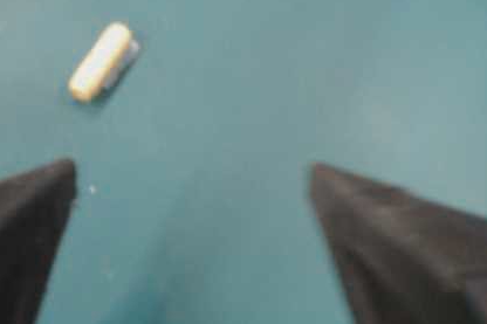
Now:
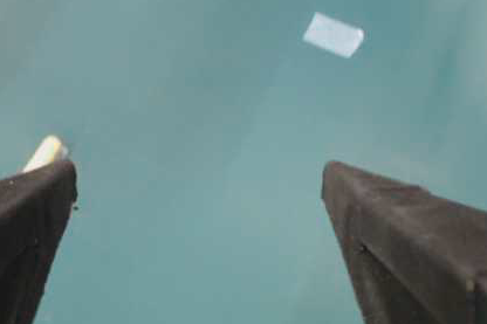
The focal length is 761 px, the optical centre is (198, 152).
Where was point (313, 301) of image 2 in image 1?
hidden
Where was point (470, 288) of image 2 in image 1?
on the gripper
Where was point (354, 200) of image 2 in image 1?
on the gripper
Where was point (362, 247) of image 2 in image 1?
on the gripper
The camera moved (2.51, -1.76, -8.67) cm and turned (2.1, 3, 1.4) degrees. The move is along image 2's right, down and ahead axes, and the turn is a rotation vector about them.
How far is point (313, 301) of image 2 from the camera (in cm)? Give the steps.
Match in image 1: hidden, so can't triangulate
Estimated depth: about 32.2 cm
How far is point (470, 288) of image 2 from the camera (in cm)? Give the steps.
Match in image 1: it moves with the camera, so can't triangulate
Estimated depth: about 8.5 cm
